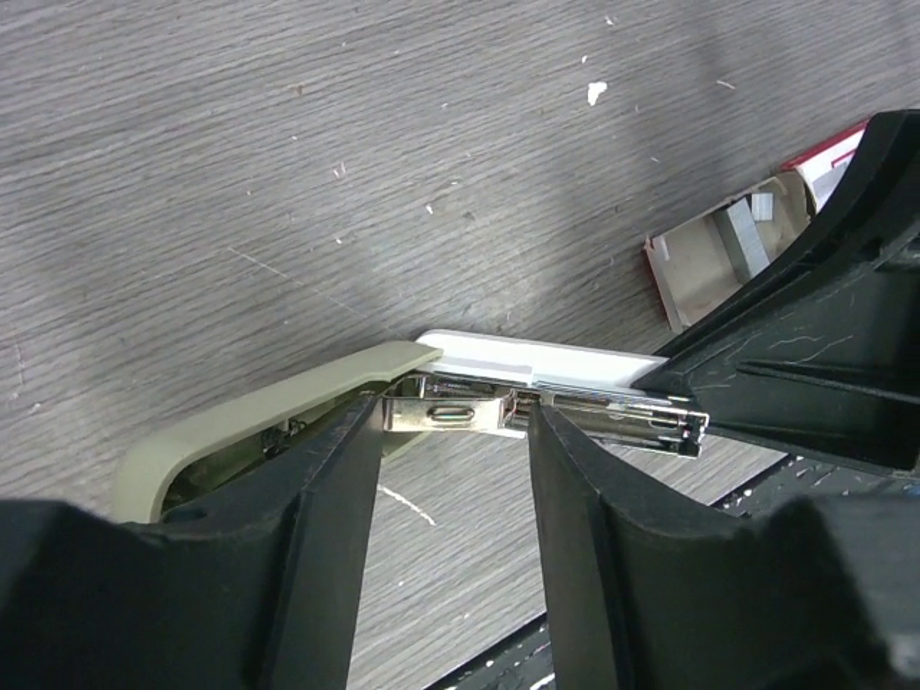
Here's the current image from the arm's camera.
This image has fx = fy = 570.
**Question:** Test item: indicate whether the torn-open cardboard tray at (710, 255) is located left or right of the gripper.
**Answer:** right

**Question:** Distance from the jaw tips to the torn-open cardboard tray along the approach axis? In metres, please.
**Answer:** around 0.106 m

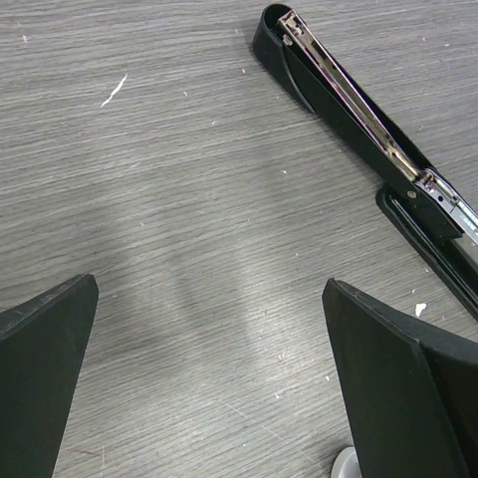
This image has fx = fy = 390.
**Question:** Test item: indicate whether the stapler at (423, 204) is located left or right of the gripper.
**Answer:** right

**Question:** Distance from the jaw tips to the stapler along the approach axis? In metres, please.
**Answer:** around 0.090 m

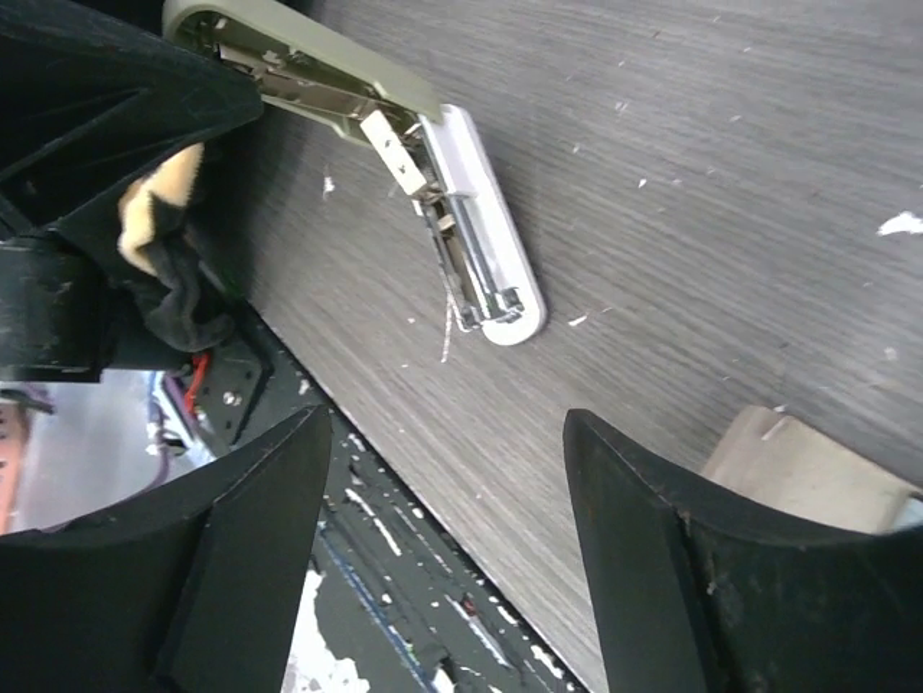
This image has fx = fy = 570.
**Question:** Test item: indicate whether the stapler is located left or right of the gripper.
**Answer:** left

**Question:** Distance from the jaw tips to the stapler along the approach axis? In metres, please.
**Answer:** around 0.111 m

